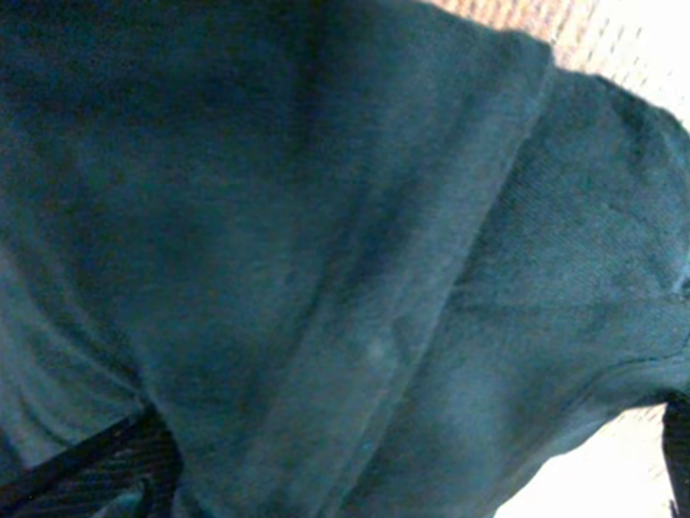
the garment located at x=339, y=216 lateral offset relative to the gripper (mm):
9 left
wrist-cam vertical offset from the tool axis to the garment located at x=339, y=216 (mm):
48 up
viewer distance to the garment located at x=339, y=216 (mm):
70
